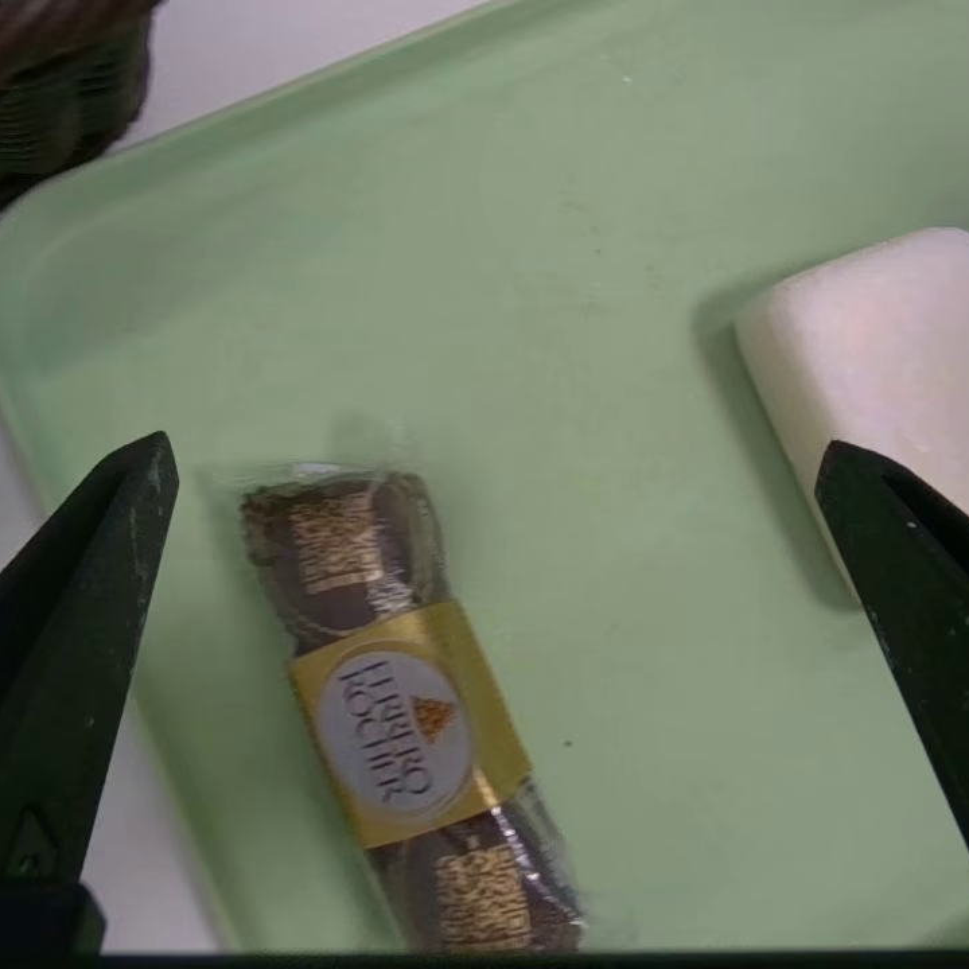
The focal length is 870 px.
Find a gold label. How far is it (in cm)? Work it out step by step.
Position in the image: (424, 755)
Edges: (369, 626), (451, 822)
Apparent span = sqrt((451 - 369)**2 + (822 - 626)**2) = 212 px
True span ~ 4.2 cm
Depth = focal length * true span / apparent span = 870 * 4.2 / 212 = 17.2 cm
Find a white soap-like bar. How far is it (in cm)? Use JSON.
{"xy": [896, 361], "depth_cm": 20.2}
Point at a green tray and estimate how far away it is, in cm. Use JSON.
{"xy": [448, 246], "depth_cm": 23.2}
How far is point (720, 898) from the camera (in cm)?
20.7
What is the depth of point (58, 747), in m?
0.08
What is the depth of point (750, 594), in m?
0.22
